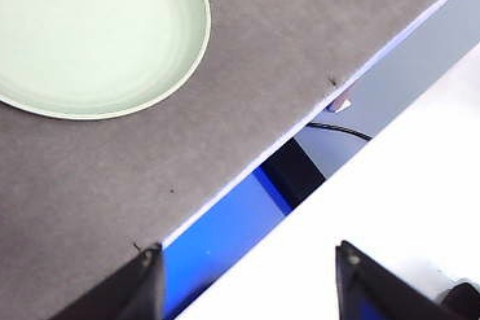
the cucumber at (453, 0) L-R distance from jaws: Not in this picture
